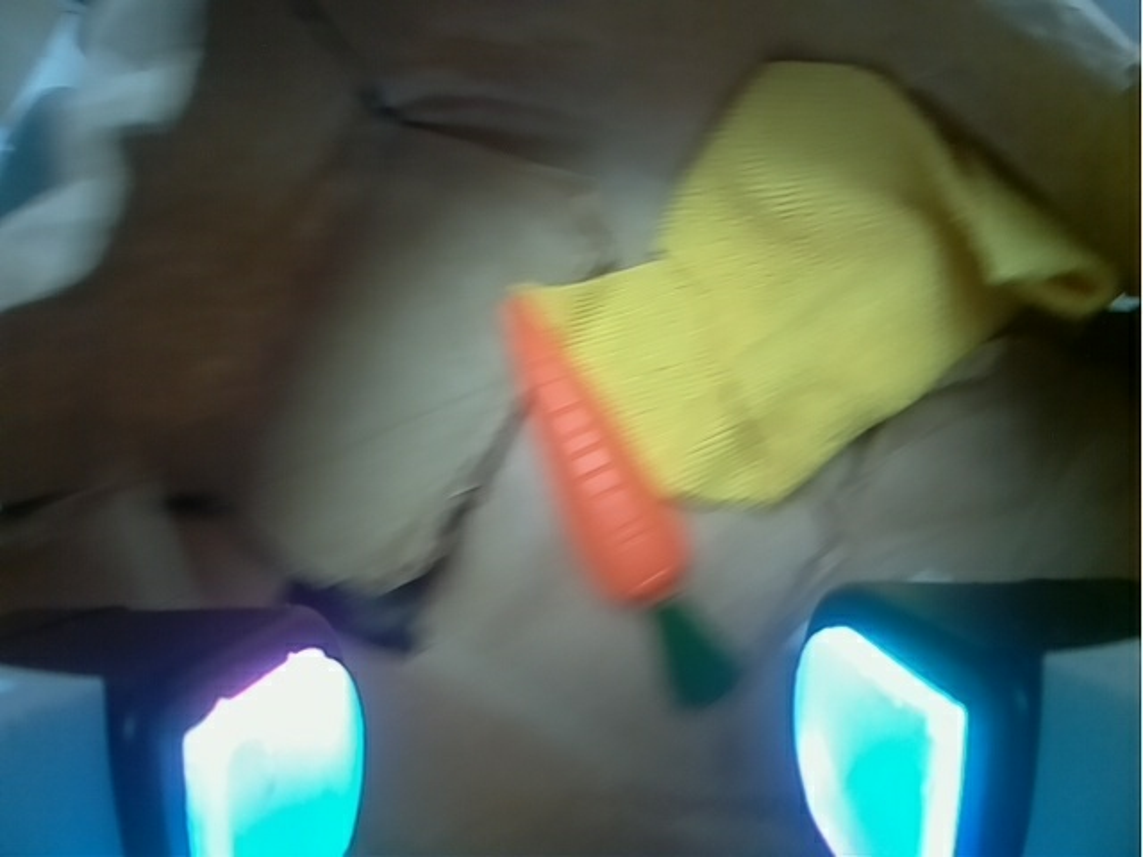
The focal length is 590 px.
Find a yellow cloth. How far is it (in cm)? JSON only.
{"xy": [843, 249], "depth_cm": 15.7}
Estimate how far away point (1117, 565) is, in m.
0.154
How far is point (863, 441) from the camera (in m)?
0.176
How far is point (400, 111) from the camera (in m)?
0.208
